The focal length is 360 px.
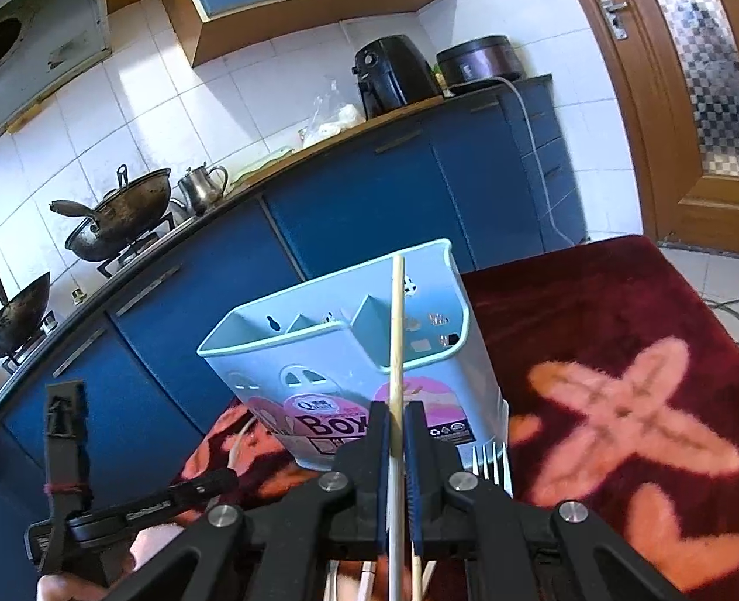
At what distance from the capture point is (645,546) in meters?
0.11

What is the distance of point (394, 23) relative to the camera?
1.29m

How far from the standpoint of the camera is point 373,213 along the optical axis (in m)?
0.82

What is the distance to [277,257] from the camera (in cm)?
71.6

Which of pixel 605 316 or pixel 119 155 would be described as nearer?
pixel 605 316

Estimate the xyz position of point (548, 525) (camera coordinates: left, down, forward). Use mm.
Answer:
(-37, 46, 56)

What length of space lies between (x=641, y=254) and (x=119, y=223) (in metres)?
0.93

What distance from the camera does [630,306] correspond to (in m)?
0.27

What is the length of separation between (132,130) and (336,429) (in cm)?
118.5

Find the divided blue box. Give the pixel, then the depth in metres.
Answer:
(345, 378), 0.197 metres

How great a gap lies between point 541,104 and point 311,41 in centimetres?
92.5

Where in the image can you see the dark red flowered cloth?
[626,325]

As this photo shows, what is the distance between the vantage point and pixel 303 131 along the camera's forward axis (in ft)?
3.83

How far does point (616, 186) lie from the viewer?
117.1cm

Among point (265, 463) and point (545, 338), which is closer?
point (545, 338)

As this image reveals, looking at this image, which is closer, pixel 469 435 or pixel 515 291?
pixel 469 435

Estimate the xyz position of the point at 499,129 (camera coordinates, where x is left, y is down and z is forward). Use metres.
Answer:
(-0.407, -0.558, 1.012)

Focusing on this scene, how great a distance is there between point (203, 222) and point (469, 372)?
593mm

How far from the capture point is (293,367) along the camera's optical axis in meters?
0.20

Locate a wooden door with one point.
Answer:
[714,91]

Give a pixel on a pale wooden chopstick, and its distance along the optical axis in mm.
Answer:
[398, 325], 144 mm
